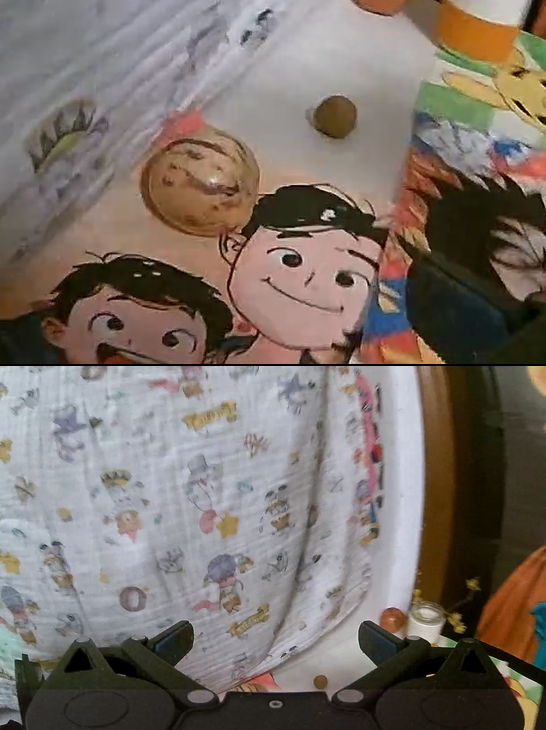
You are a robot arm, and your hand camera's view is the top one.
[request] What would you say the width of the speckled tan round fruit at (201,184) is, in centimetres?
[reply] 5.3
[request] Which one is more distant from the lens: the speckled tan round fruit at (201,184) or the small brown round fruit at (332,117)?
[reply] small brown round fruit
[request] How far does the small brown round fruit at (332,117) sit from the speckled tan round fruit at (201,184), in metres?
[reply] 0.151
